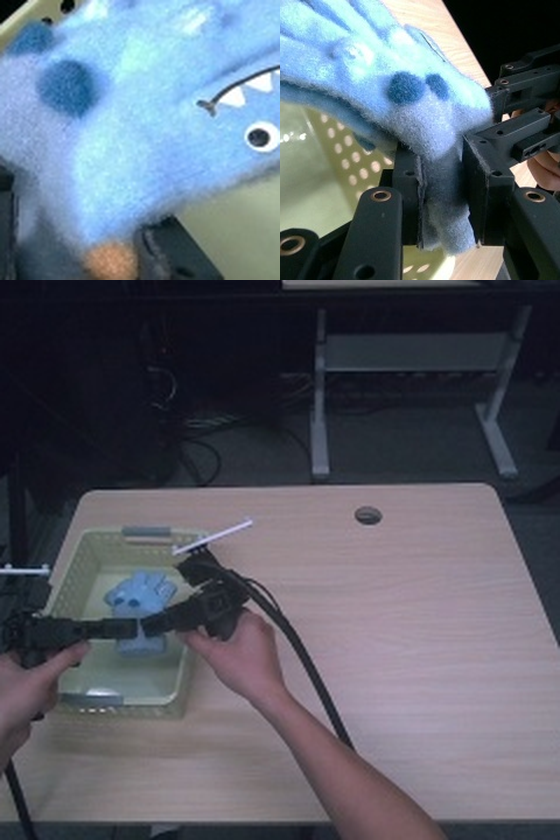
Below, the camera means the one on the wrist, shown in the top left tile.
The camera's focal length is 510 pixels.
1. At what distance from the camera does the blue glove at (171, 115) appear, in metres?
0.107 metres
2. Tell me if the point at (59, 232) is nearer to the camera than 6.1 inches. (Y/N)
Y
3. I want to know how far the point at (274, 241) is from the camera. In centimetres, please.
24.2 centimetres
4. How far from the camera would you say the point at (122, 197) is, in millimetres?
101 millimetres
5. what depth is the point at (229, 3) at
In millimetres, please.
121 millimetres
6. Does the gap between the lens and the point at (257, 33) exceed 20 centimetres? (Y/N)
N
